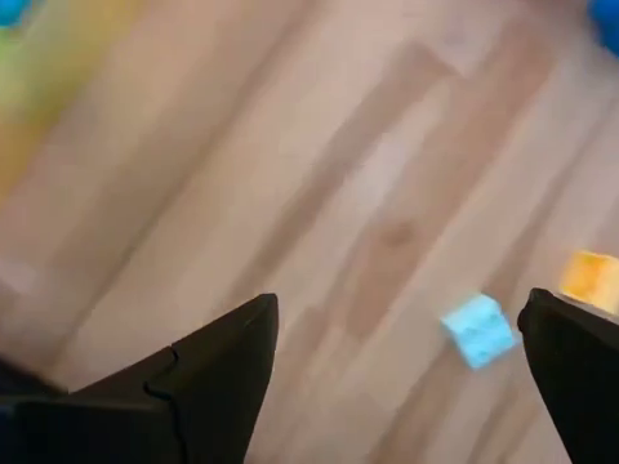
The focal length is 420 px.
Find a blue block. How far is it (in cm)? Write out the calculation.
Pixel: (476, 324)
Endpoints: (464, 304), (497, 356)
Apparent span = sqrt((497 - 464)^2 + (356 - 304)^2) = 62 px
True span ≈ 3.6 cm
Depth = focal length * true span / apparent span = 420 * 3.6 / 62 = 24.4 cm
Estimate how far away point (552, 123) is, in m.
0.27
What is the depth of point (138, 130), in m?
0.22
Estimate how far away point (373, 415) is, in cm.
26.4
